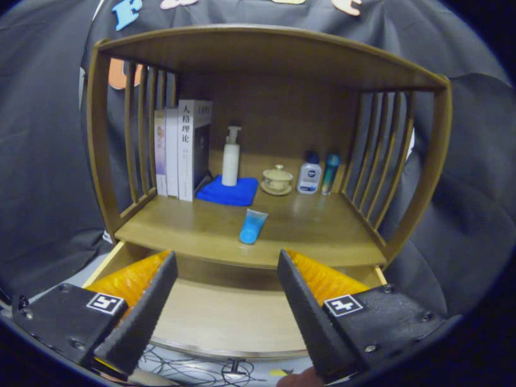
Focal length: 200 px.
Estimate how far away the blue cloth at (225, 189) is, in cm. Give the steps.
Real size ≈ 13.8 cm
Endpoints: (201, 188), (255, 192)
Size in pixels = √((255 - 201)² + (192 - 188)²) = 54 px
Distance = focal length · real size / size in pixels = 200 · 13.8 / 54 = 51.1 cm
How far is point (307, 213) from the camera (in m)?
0.453
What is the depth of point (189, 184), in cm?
47.0
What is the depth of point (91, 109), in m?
0.238
